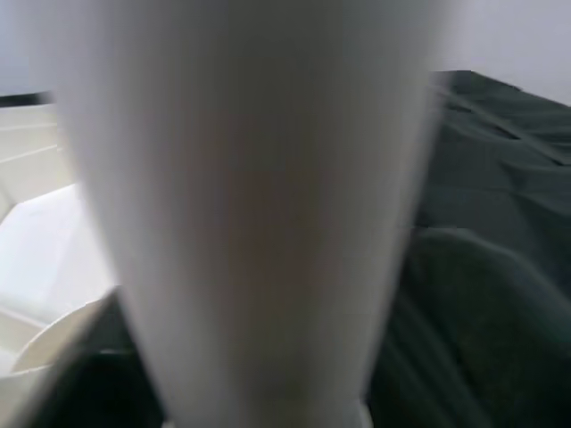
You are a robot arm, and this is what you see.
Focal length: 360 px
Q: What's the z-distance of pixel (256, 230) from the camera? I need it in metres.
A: 0.05 metres from the camera.
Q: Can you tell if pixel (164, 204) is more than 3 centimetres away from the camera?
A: Yes.
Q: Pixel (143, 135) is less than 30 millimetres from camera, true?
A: No.
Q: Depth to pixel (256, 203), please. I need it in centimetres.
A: Somewhere near 5 centimetres.
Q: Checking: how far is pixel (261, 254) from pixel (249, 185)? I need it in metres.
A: Around 0.01 metres.
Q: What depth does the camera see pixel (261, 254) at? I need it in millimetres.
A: 51 millimetres, roughly.
